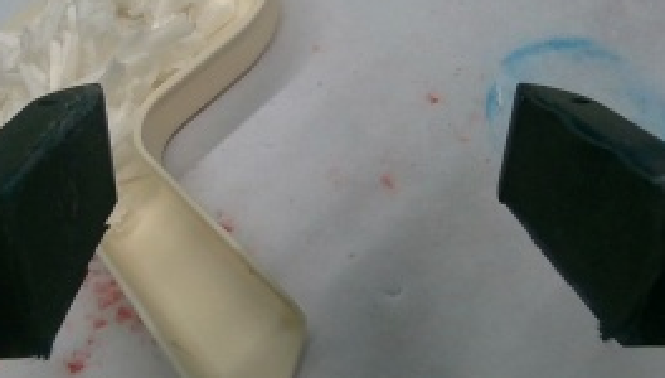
Prompt: Estimate how far from the lens pixel (200,210) is. Answer in a sentence.
Response: Pixel (200,210) is at a depth of 14.8cm.

Prompt: what is distance of pixel (16,147) to the camera
Answer in a sentence.
Response: The estimated depth of pixel (16,147) from the camera is 7.8cm.

Prompt: Give me the range from the camera to pixel (162,76). Answer in a sentence.
Response: Looking through the camera, pixel (162,76) is about 15.6cm away.

Prompt: the depth at pixel (162,341)? Answer in a sentence.
Response: Pixel (162,341) is at a depth of 13.3cm.

